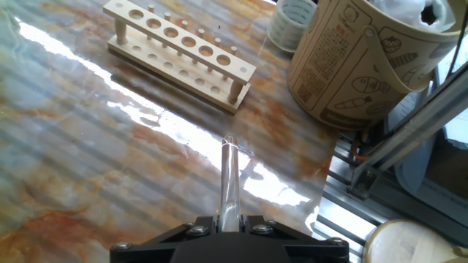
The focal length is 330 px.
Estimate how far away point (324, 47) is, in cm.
48.4
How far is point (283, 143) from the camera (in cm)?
52.8
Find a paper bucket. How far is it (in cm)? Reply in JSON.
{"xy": [366, 58], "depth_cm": 44.3}
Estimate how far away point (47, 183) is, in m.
0.408
